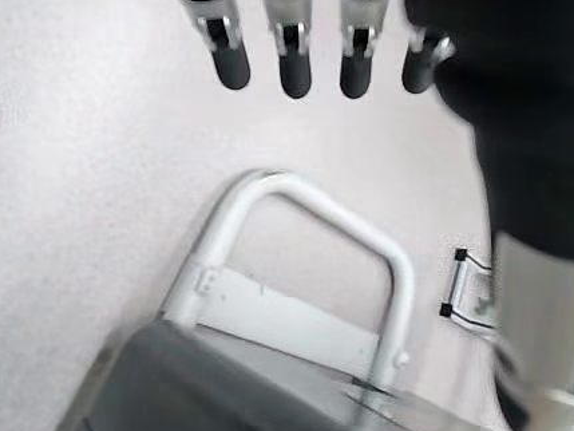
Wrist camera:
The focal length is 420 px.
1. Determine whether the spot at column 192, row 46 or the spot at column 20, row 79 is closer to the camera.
spot at column 20, row 79
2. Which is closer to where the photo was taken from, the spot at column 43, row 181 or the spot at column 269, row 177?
spot at column 43, row 181
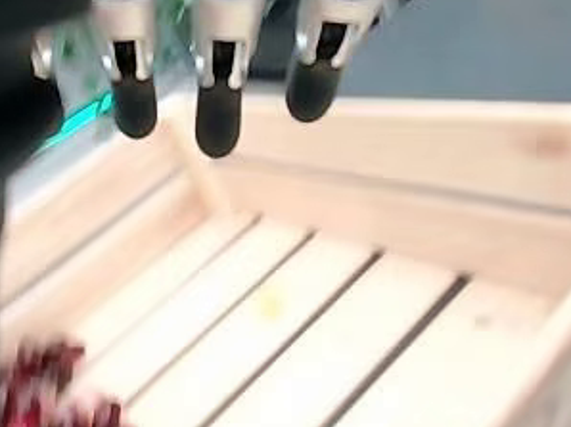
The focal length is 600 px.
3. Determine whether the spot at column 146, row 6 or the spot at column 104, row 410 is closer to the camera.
spot at column 146, row 6
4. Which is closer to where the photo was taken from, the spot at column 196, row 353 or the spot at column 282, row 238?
spot at column 196, row 353
